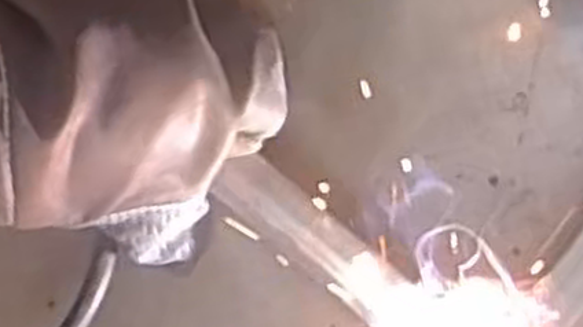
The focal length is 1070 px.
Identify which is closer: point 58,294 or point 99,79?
point 99,79

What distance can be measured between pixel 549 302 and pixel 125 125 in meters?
0.18

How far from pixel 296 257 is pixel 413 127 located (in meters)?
0.09

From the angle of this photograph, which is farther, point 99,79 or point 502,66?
point 502,66

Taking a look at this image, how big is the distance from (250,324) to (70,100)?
0.471 feet

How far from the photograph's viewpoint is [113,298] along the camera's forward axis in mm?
469

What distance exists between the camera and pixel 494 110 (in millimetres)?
479

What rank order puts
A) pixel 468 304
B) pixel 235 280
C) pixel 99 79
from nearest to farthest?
pixel 99 79 → pixel 468 304 → pixel 235 280

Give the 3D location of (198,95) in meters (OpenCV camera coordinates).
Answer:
(-0.034, -0.025, 0.400)

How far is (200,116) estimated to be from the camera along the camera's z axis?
40.5 centimetres

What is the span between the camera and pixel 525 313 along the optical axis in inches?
16.41

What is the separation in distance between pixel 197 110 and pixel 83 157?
0.147 ft

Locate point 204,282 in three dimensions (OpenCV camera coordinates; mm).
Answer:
(-37, 51, 468)

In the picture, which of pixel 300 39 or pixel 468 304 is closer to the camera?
pixel 468 304

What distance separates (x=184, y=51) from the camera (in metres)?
0.40

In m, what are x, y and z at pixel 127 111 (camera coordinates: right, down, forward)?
(-0.058, -0.018, 0.387)

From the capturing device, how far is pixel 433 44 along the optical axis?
490 mm

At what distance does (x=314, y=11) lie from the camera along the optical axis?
498mm

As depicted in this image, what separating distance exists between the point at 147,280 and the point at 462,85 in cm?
16.4

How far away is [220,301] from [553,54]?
7.27 inches

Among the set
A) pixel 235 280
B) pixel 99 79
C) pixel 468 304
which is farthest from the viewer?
pixel 235 280

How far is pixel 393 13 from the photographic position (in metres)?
0.49

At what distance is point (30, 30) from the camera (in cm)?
37.3
